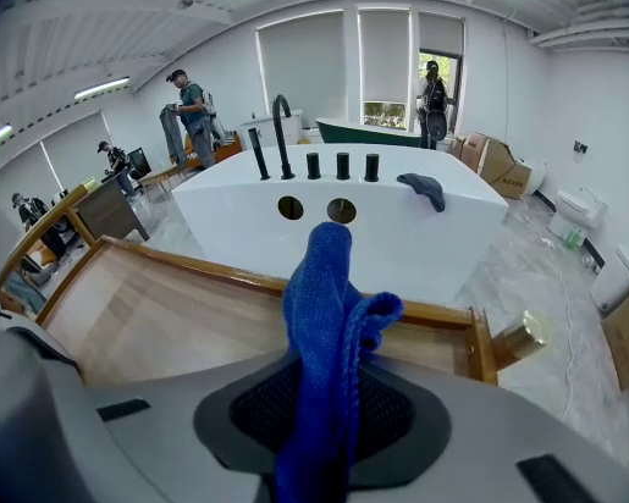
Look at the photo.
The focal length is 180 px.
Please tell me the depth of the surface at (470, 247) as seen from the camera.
It's about 568 millimeters away.
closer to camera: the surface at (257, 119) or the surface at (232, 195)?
The surface at (232, 195) is closer.
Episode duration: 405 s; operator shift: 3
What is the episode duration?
405 s
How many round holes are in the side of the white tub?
There are two round holes in the side of the tub.
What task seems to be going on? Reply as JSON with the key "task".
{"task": "cleaning or wiping with a blue cloth"}
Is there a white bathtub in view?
Yes, there is a white bathtub in front of the camera.
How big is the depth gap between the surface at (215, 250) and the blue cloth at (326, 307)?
948 millimeters behind.
